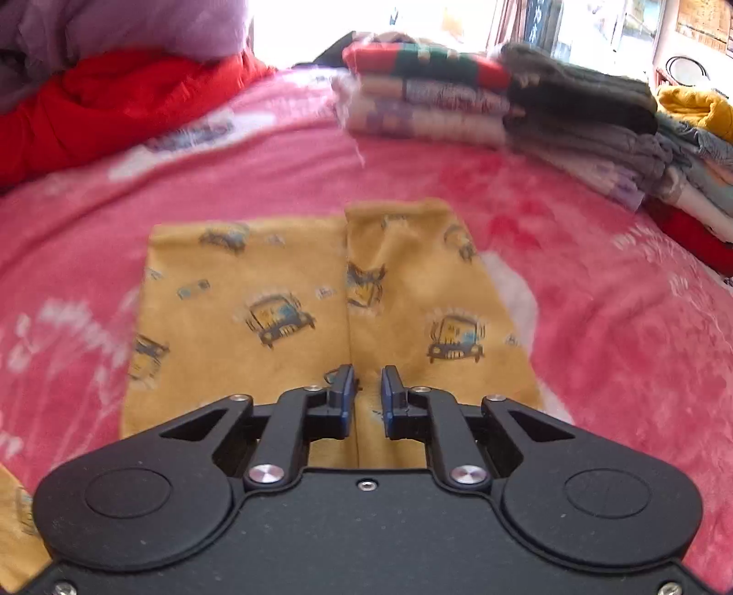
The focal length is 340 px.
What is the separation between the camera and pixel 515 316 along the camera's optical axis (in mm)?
199

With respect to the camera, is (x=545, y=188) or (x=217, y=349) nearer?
(x=217, y=349)

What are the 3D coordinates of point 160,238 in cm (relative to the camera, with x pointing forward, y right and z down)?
(19.3, -13.7, -3.8)

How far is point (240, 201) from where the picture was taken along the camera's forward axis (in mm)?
248

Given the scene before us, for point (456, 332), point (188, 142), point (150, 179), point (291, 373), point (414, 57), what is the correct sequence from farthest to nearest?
1. point (188, 142)
2. point (414, 57)
3. point (150, 179)
4. point (456, 332)
5. point (291, 373)

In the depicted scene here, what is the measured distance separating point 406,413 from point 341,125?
1.237 ft

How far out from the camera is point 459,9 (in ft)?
7.242

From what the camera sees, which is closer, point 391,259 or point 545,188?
point 391,259

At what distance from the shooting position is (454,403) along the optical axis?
92mm

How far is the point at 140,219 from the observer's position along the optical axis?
0.222 m

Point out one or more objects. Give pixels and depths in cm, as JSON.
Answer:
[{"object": "yellow garment", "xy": [256, 293], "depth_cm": 18.3}, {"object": "pink blanket", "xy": [595, 320], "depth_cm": 20.3}]

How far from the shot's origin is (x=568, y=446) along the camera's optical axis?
6.2 cm

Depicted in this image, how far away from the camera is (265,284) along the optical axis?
0.614 ft

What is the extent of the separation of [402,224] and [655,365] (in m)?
0.217

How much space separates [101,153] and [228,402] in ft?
1.370

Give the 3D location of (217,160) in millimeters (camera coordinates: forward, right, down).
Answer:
(296, -149, -134)

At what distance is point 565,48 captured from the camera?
4.222 ft

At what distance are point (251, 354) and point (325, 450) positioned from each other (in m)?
0.060
